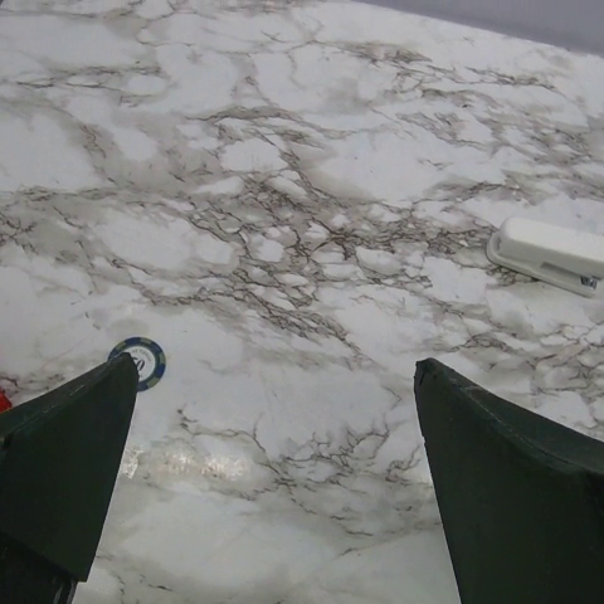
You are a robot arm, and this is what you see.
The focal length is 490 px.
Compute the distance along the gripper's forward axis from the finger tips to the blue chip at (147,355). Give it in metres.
Around 0.117 m.
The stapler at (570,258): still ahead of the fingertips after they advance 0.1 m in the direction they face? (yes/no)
Yes.
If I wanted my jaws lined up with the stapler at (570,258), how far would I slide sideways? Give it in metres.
Right by 0.227 m.
